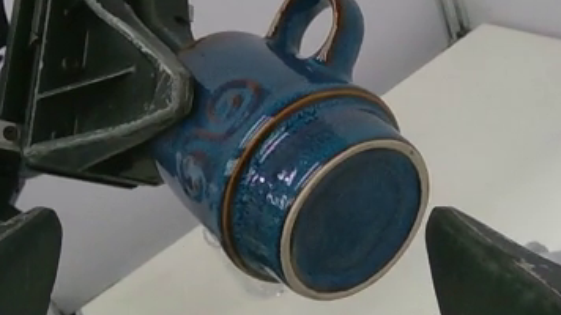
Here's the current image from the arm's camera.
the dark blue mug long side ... 91 mm.
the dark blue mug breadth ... 65 mm.
